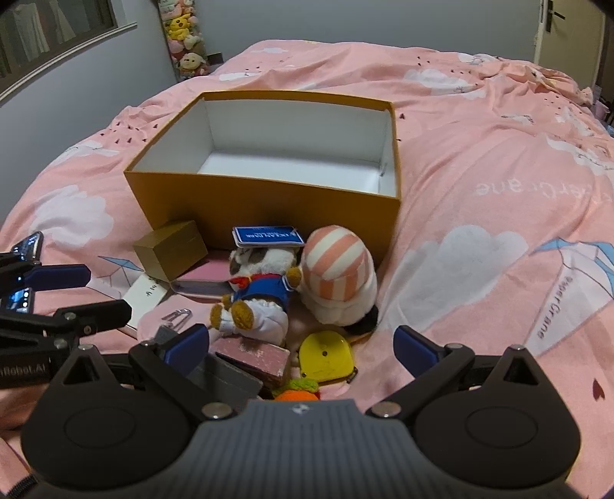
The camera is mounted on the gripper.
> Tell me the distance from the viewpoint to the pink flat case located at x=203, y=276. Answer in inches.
About 11.3 inches from the camera.
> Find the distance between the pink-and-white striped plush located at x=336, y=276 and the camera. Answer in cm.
Depth: 20.9 centimetres.
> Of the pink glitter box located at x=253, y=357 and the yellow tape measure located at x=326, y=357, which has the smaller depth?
I'd say the pink glitter box.
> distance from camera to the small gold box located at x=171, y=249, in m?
Its depth is about 0.268 metres.
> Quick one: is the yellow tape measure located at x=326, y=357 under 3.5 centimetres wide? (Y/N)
N
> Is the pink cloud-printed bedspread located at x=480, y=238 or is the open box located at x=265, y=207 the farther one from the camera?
I think the open box.
